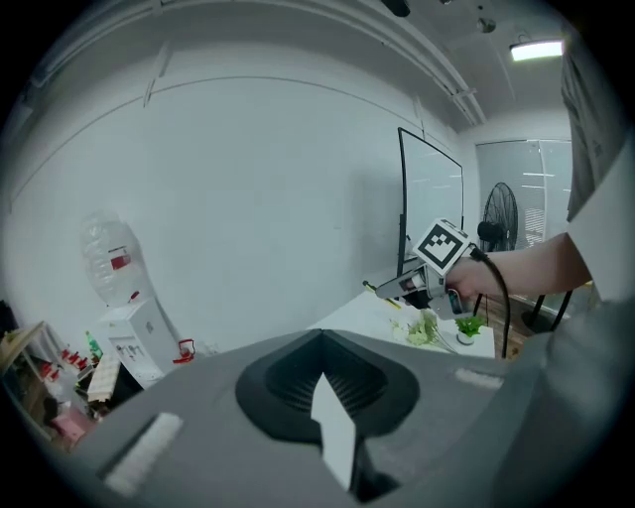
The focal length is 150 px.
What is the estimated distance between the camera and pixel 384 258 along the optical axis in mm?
1244

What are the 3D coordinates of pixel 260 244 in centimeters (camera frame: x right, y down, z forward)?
(-33.7, -6.5, 83.6)

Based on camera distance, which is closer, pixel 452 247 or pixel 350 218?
pixel 452 247

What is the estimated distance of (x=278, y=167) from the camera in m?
0.775

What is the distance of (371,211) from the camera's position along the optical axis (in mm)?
1089

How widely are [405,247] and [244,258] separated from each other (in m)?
0.995

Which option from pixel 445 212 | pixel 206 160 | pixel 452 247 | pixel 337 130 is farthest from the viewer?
pixel 445 212

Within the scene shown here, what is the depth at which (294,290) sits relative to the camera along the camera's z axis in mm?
980

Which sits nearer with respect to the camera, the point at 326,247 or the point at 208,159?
the point at 208,159

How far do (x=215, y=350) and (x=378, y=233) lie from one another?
4.998 feet

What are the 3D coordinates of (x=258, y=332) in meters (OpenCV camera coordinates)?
(-0.419, 0.542, 0.940)

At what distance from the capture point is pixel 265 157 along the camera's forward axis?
2.405ft

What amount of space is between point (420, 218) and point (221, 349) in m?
1.667

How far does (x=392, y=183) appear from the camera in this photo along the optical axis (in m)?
1.114

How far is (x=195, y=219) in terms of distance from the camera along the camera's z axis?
66.6 cm

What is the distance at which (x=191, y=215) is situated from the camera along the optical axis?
65.2cm

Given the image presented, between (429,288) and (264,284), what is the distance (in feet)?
2.851

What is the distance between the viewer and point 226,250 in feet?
2.518

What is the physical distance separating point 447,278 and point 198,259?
1.016 meters

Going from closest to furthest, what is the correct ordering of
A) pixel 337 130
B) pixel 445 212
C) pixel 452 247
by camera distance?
pixel 452 247 → pixel 337 130 → pixel 445 212

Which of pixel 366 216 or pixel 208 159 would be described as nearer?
pixel 208 159

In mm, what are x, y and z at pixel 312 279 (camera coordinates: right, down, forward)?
(-43, 162, 1015)

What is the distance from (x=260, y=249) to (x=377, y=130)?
1.282 m
